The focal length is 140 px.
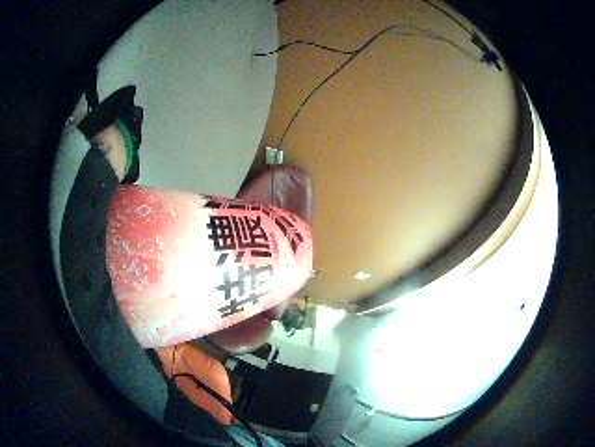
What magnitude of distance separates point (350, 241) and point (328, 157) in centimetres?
64.8

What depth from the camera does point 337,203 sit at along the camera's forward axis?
2.795 ft

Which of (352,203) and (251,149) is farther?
(352,203)

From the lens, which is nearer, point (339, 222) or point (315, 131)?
point (315, 131)

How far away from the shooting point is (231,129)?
37.2 cm

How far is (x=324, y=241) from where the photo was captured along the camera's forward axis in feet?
3.582

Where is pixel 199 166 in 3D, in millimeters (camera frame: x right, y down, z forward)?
(-269, -128, 306)

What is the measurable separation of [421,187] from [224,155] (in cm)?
96.4

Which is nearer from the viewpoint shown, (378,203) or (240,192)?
(240,192)

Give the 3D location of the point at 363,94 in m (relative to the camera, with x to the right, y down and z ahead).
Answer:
(0.270, -0.534, 0.456)

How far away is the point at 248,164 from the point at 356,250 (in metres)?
0.990

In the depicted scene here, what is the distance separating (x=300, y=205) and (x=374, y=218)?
0.492 meters

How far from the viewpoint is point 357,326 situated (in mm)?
2467

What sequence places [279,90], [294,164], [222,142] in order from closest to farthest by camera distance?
[222,142] < [279,90] < [294,164]

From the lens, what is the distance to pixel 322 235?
3.466 feet

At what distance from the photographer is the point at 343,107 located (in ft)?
1.697

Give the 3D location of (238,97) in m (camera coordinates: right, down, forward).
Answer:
(-0.197, -0.367, 0.329)

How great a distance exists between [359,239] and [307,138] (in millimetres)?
775

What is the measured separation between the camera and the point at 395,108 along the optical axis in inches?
17.85

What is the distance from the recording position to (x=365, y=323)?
249.9 centimetres

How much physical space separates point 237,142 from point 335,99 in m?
0.466

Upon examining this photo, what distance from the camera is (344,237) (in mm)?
1017

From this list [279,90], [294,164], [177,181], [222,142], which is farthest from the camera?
[294,164]
